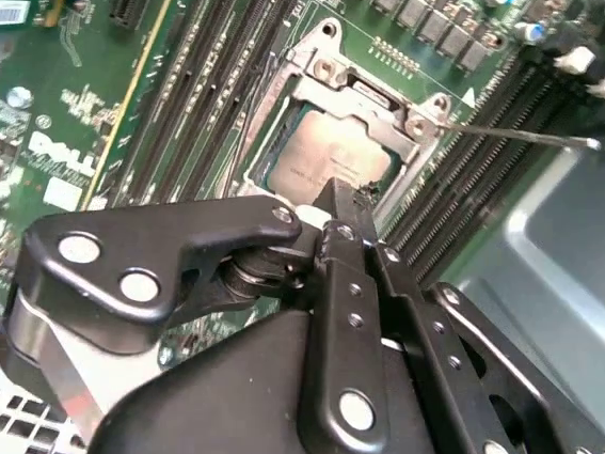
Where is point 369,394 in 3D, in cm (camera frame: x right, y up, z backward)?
(1.0, -2.6, -6.5)

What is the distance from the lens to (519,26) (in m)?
0.17

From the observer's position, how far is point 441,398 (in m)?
0.07

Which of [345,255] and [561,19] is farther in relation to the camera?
[561,19]

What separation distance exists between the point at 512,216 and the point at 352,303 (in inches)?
5.96

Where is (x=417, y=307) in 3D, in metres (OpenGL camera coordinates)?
(0.027, -0.019, -0.097)

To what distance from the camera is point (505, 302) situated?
185 mm

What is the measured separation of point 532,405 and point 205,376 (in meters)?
0.07

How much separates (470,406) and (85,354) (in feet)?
0.21

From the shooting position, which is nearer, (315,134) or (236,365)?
(236,365)

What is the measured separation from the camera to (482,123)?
183 mm

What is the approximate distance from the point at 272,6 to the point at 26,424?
0.821 feet

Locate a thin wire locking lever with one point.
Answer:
(527, 136)

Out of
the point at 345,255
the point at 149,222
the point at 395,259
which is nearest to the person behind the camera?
the point at 149,222

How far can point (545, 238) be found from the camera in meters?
0.18

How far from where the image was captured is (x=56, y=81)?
0.545ft

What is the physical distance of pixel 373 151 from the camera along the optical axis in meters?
0.18

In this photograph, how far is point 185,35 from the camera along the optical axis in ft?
0.52
